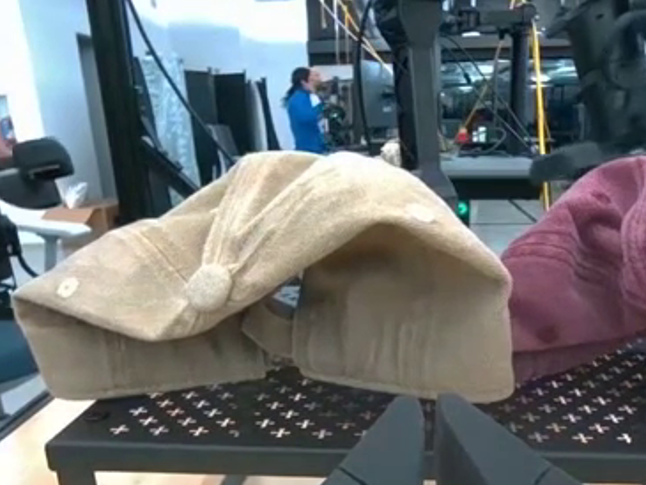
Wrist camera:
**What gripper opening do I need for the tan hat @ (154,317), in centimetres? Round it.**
Roughly 10 cm.

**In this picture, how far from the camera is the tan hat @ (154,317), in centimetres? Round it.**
Roughly 21 cm.

